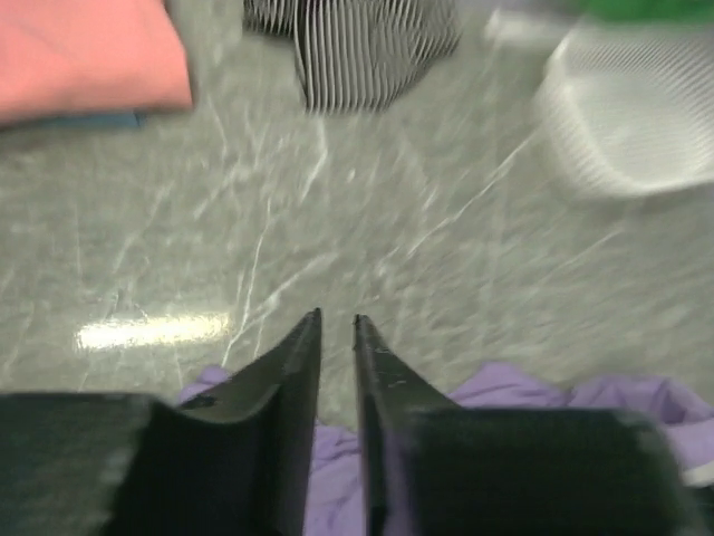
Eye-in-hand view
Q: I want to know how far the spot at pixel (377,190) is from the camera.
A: Depth: 0.559 m.
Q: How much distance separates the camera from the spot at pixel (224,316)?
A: It's about 0.477 m away.
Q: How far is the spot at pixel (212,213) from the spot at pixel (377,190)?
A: My estimate is 0.205 m.
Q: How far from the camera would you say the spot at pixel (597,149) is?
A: Depth: 0.660 m.
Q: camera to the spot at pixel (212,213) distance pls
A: I'd estimate 0.501 m.
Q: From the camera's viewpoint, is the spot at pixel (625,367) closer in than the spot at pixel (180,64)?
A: No.
